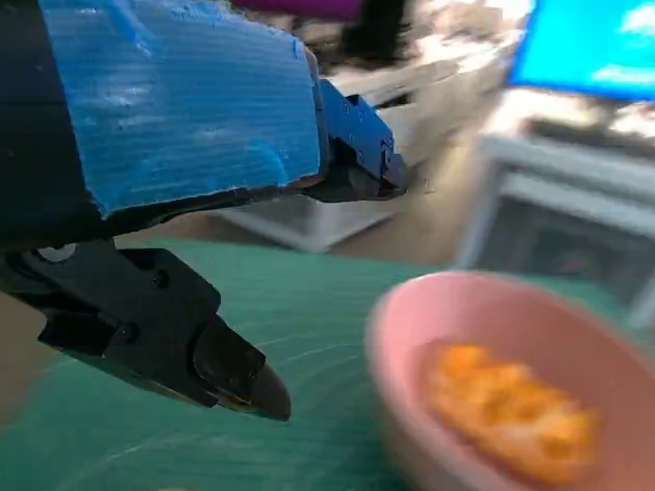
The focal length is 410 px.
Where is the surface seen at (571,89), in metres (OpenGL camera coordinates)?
(0.617, 0.394, -1.033)

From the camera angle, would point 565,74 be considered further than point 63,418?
Yes

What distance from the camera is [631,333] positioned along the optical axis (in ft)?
1.49

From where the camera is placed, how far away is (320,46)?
1320mm

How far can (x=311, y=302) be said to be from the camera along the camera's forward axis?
1.399 feet

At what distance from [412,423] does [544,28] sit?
113.5 cm

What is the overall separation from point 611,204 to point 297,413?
3.073 ft

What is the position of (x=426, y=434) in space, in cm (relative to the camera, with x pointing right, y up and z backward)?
(4.7, -9.0, -19.4)

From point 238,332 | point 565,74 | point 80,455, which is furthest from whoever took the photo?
point 565,74

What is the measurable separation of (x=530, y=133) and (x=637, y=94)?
0.25 meters

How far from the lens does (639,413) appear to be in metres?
0.26

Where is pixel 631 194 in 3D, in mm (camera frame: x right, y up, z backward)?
(670, 114, -899)

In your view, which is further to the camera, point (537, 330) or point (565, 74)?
point (565, 74)

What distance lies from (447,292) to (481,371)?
0.208 feet

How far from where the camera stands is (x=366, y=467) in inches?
10.91

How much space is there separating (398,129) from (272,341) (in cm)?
119.7

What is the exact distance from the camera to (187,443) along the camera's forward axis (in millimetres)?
271

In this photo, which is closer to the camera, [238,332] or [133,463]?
[133,463]

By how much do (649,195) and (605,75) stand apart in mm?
328

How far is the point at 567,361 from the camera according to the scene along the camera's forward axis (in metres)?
0.30

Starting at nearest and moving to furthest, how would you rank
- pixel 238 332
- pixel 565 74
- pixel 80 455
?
pixel 80 455, pixel 238 332, pixel 565 74

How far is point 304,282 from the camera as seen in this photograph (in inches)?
17.89

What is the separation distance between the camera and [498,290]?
0.32 meters
